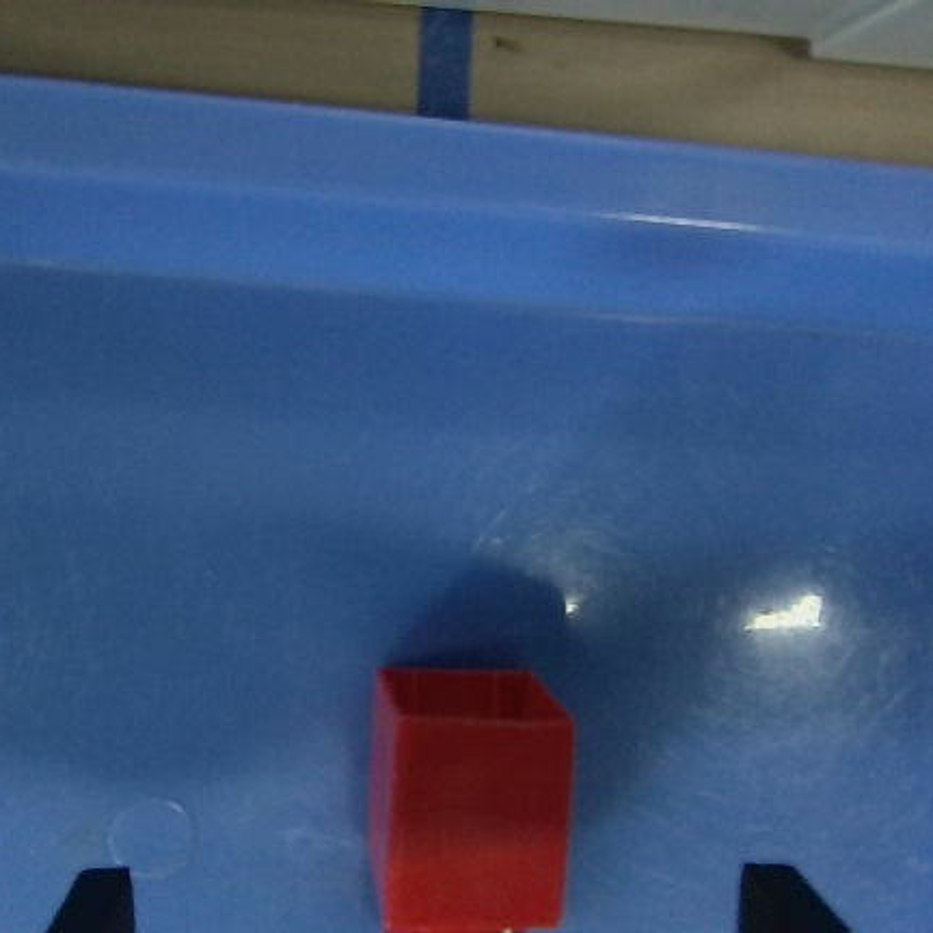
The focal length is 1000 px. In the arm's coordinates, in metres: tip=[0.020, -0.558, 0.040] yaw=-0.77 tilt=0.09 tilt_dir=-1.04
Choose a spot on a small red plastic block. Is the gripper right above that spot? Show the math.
Small red plastic block: at (471, 830)
Spot straight below the gripper: (432, 853)
Error right in the picture ≈ 0.006 m
Error up in the picture ≈ 0.003 m
Picture right, in the arm's axes = (cos(yaw), sin(yaw)) = (cos(-0.77), sin(-0.77)) = (0.718, -0.696)
Picture up, in the arm's axes = (-sin(yaw), cos(yaw)) = (0.696, 0.718)
Move = error right * picture right + error up * picture up = 0.006 * (0.718, -0.696) + 0.003 * (0.696, 0.718) = (0.006, -0.002) m
New position = tip + move = (0.020, -0.558) + (0.006, -0.002) = (0.026, -0.560) m
Distance to move = sqrt(0.006^2 + (-0.002)^2) = 0.006 m
Lined up (within 0.02 m)? 0.006 < 0.02, so yes
